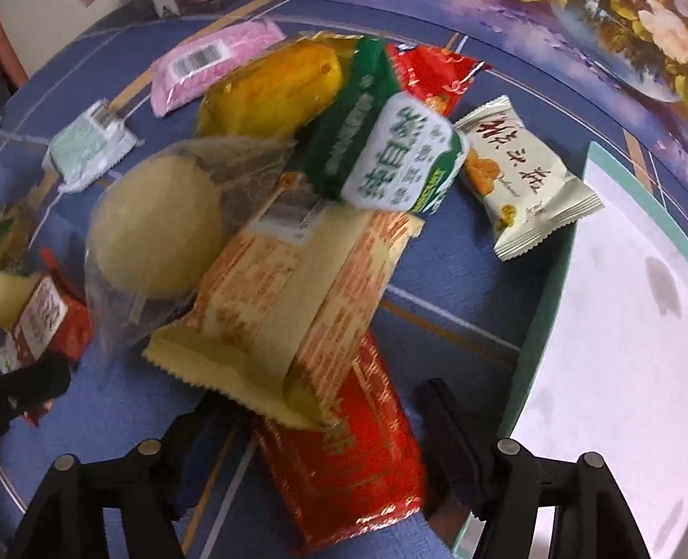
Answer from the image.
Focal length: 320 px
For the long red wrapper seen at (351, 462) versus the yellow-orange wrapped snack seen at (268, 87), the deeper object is the yellow-orange wrapped snack.
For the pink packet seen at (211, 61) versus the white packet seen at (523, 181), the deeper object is the pink packet.
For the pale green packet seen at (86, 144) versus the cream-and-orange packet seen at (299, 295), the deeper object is the pale green packet.
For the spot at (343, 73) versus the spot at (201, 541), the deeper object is the spot at (343, 73).
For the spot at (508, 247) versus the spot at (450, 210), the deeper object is the spot at (450, 210).
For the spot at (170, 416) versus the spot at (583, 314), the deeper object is the spot at (583, 314).
